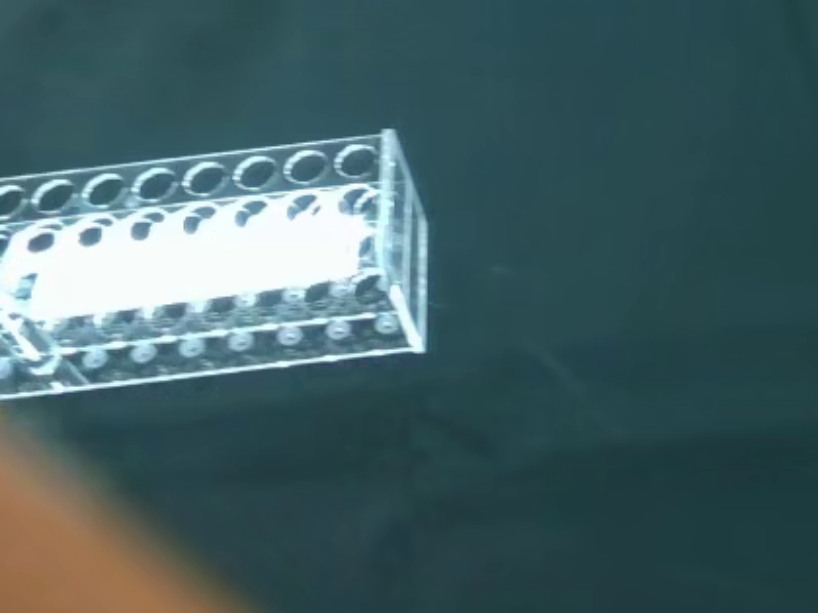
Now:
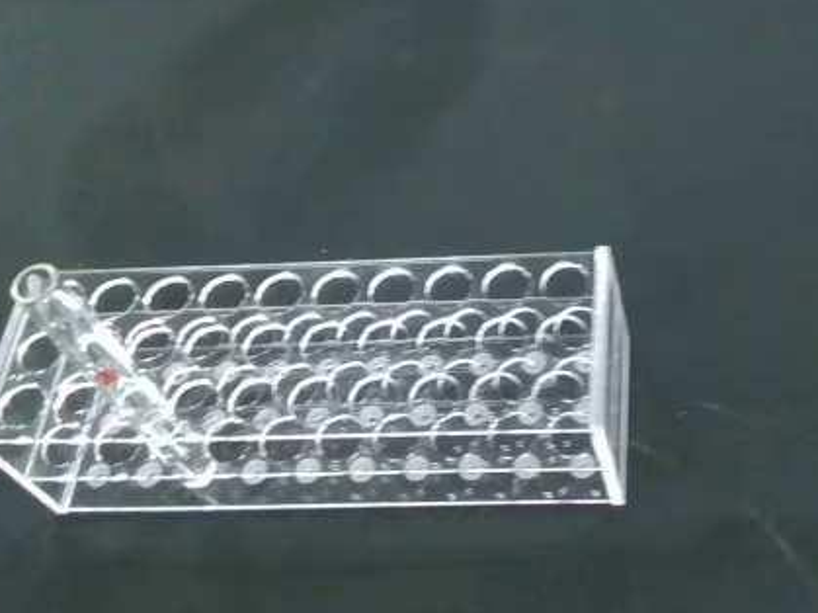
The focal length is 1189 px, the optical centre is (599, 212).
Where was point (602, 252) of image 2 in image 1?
[389, 134]
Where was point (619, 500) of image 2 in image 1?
[421, 348]
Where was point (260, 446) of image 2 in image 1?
[99, 335]
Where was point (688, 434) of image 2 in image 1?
[477, 291]
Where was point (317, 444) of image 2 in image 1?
[151, 329]
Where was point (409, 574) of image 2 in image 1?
[237, 423]
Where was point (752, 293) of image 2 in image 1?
[530, 178]
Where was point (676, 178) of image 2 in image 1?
[465, 94]
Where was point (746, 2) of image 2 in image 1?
out of view
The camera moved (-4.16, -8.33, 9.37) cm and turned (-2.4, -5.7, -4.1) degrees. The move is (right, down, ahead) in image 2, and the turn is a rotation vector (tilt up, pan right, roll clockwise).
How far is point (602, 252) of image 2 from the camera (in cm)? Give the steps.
Match in image 1: (389, 134)
Lens distortion: small
Corrected for the turn = (389, 134) rotated by (2.4, 5.7, 4.1) degrees = (516, 75)
Parallax in y = 75 - 252 = -177 px
Pixels from centre = 75 - 212 = -137 px
Depth = (focal length * move down - pixels from centre * move ahead) / parallax = (1189 * (-8.33) - (-137) * 9.37) / (-177) = (-9904.37 - (-1283.69)) / (-177) = -8620.68 / (-177) = 48.7 cm
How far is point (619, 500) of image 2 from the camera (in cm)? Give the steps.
Match in image 1: (421, 348)
Lens distortion: small
Corrected for the turn = (421, 348) rotated by (2.4, 5.7, 4.1) degrees = (534, 288)
Parallax in y = 288 - 500 = -212 px
Pixels from centre = 288 - 212 = 76 px
Depth = (focal length * move down - pixels from centre * move ahead) / parallax = (1189 * (-8.33) - 76 * 9.37) / (-212) = (-9904.37 - 712.12) / (-212) = -10616.49 / (-212) = 50.1 cm
